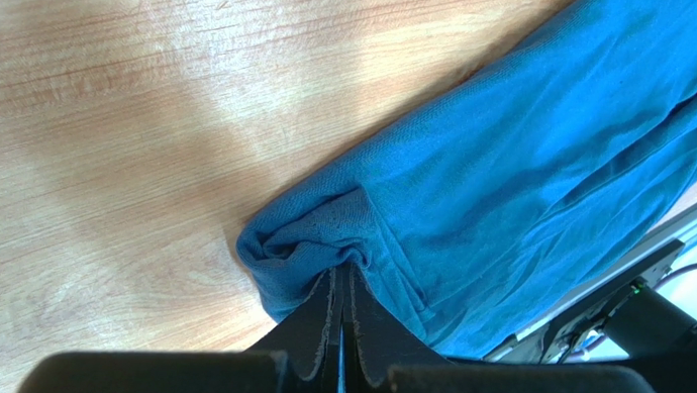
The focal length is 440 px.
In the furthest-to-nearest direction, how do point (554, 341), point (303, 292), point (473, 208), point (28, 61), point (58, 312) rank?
point (554, 341)
point (473, 208)
point (303, 292)
point (58, 312)
point (28, 61)

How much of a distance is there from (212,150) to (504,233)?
0.139 meters

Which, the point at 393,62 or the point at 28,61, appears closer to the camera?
the point at 28,61

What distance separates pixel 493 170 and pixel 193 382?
6.22 inches

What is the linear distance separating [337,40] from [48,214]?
0.080m

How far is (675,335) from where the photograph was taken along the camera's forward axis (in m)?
0.373

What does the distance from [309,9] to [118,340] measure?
109mm

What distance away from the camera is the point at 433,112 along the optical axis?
0.458 feet

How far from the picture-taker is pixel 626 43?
0.176m

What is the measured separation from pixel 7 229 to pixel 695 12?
26.0cm

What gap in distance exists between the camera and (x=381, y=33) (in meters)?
0.119

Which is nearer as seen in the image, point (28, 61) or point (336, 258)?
point (28, 61)

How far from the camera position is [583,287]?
371 mm

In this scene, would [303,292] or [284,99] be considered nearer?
[284,99]

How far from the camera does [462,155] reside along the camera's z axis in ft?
0.516

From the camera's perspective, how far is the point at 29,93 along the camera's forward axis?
0.273 feet

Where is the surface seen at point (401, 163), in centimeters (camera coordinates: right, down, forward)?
(1.7, -1.1, 14.3)

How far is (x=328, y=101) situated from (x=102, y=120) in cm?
5.6

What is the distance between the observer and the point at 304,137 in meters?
0.125

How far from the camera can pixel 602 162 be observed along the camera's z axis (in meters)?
0.209

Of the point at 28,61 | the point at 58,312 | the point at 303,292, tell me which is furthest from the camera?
the point at 303,292

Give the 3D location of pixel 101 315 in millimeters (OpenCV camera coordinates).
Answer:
(-70, 34, 120)

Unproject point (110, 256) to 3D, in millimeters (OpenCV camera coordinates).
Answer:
(-62, 16, 112)
